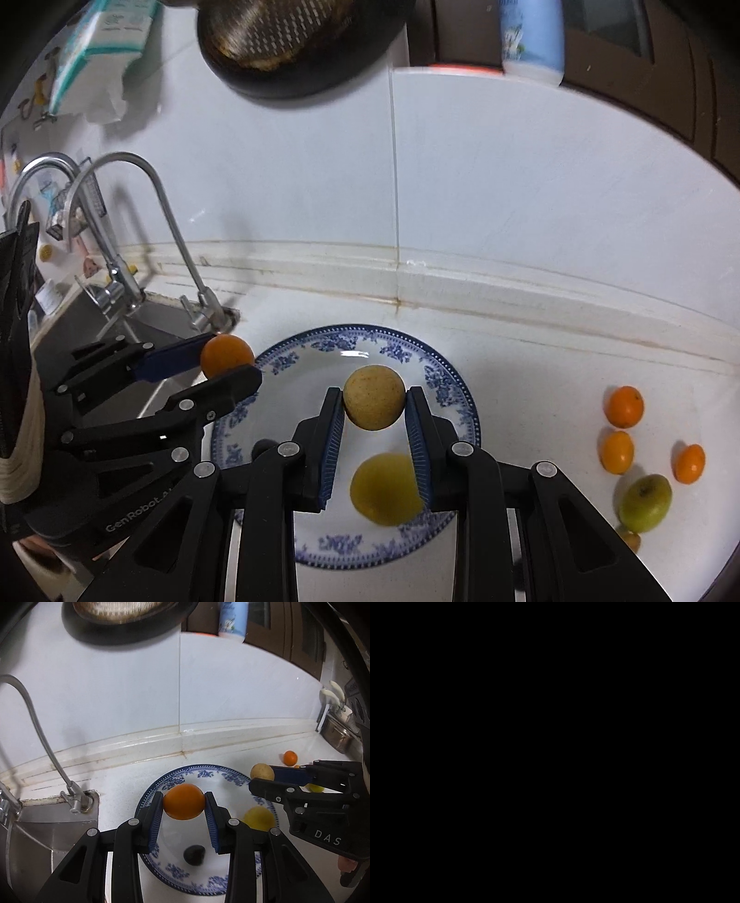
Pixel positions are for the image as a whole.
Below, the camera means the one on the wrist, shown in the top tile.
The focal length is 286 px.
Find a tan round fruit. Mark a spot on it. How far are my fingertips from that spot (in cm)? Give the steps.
Where the fingertips would meet: pixel (376, 397), depth ≈ 12.9 cm
Tan round fruit: pixel (373, 403), depth ≈ 10.6 cm
Ahead = object depth − fingertip depth = 10.6 − 12.9 = -2.3 cm
Right of the fingertips ≈ -0.1 cm
Down from the fingertips ≈ -0.4 cm
Straight-line distance = √(ahead² + right² + down²) = √((-2.3)² + (-0.1)² + (-0.4)²) = 2.3 cm
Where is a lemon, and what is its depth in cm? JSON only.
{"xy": [386, 489], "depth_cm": 14.4}
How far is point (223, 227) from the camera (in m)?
0.348
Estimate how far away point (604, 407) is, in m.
0.200
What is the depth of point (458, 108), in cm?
18.1
